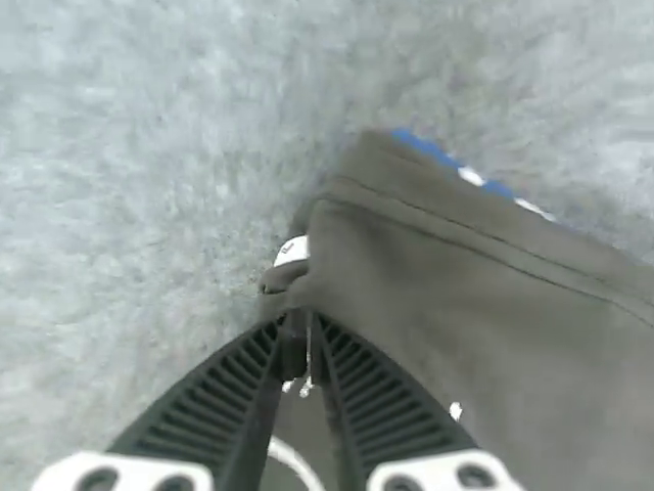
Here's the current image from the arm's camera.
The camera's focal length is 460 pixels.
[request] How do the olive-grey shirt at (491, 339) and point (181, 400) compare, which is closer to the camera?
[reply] It looks like point (181, 400) is nearer.
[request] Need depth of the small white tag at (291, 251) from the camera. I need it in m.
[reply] That's 0.14 metres.
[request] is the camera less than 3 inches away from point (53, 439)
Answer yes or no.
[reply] No
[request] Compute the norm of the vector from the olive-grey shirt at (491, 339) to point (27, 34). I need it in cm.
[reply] Straight line: 18 centimetres.
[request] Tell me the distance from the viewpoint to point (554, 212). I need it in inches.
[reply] Somewhere near 7 inches.
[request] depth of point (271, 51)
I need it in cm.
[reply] That's 16 centimetres.
